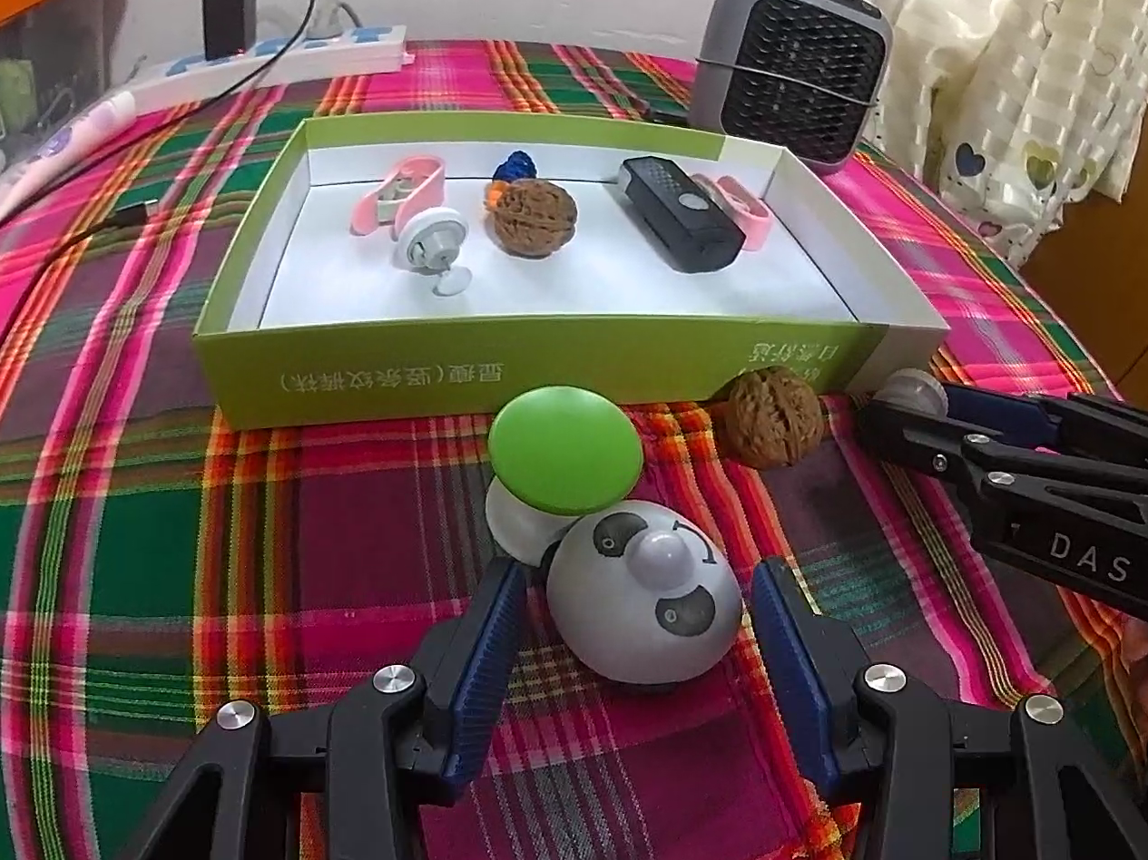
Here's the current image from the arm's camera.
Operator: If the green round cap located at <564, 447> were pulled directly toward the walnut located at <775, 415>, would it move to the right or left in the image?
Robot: right
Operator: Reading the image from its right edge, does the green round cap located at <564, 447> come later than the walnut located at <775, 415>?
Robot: yes
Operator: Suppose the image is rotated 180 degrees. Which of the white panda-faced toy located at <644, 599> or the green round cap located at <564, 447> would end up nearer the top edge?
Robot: the white panda-faced toy
